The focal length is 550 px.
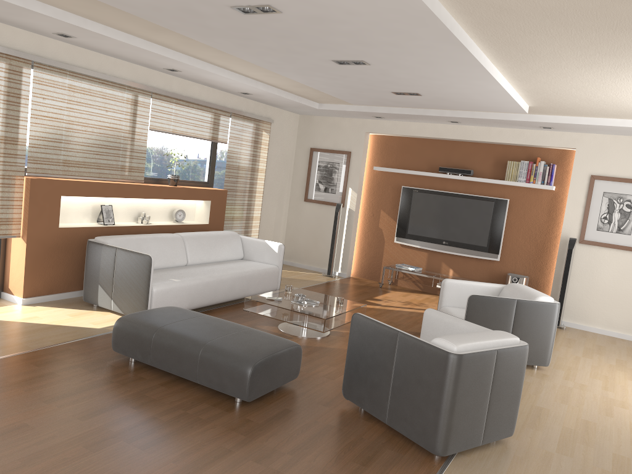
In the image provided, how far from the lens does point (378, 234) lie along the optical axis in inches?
344

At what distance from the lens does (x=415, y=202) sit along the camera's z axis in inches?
327

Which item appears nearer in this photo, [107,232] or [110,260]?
[110,260]

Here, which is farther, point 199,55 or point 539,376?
point 199,55

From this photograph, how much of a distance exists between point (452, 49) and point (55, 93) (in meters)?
3.72

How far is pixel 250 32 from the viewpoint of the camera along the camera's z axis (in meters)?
3.95

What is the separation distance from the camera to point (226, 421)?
3348 millimetres

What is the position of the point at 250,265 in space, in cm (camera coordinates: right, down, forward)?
(-79, 34, 665)

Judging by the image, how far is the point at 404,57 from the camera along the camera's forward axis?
4.14m

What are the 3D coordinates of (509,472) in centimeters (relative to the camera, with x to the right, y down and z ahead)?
(111, 136, 315)

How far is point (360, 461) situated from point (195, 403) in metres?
1.14

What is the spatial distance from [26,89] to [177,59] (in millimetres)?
1402

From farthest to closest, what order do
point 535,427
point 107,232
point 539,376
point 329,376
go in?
point 107,232 > point 539,376 > point 329,376 > point 535,427

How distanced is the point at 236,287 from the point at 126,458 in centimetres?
333

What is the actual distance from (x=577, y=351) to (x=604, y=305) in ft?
4.36

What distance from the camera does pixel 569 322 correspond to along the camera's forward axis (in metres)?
7.17

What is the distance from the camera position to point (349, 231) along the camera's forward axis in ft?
28.5

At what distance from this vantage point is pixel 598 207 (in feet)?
22.8

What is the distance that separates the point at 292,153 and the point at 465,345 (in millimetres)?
6364

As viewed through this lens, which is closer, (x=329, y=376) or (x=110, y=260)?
(x=329, y=376)

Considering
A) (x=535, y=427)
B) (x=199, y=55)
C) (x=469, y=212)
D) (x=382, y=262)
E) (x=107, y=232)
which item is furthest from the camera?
(x=382, y=262)

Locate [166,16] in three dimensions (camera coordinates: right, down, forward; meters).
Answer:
(-1.04, -1.53, 3.79)

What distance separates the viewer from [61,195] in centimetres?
536
